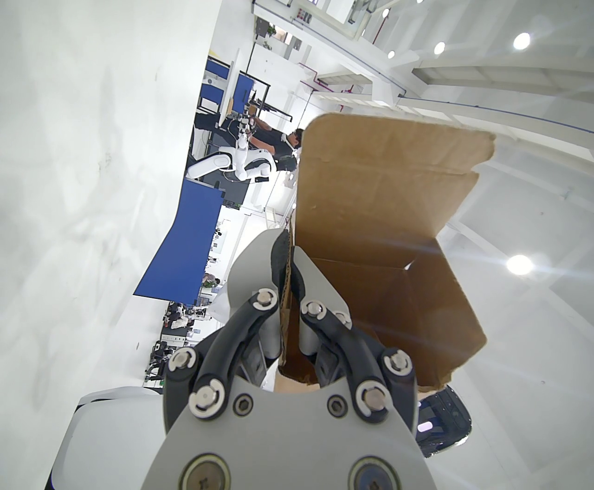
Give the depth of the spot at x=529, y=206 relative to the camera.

approx. 375 centimeters

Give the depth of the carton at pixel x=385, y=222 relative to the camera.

approx. 17 centimeters

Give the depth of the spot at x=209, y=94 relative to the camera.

approx. 221 centimeters

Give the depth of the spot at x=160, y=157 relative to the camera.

approx. 36 centimeters

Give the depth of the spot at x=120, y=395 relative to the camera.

approx. 43 centimeters

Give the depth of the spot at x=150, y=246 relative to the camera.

approx. 45 centimeters

